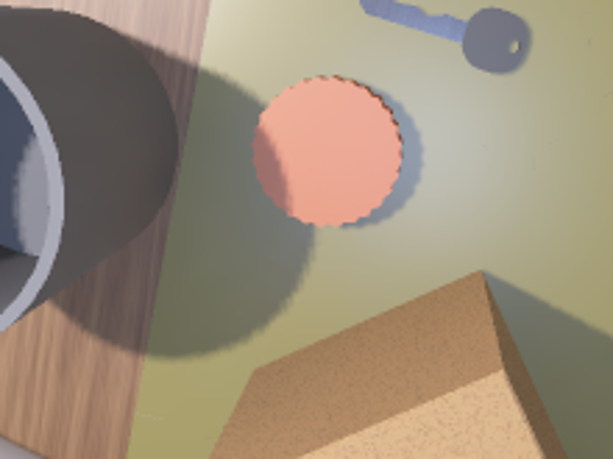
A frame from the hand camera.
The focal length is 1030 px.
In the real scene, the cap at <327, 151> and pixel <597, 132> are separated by 8.2 centimetres, point to point.
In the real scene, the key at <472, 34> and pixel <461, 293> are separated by 7.6 centimetres, point to point.
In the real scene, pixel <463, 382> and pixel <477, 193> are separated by 10.0 centimetres, point to point.
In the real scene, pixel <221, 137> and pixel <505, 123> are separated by 8.7 centimetres, point to point.
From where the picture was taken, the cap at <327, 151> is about 30.1 centimetres away.
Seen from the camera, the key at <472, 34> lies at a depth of 30.1 centimetres.
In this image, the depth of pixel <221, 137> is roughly 31.8 centimetres.
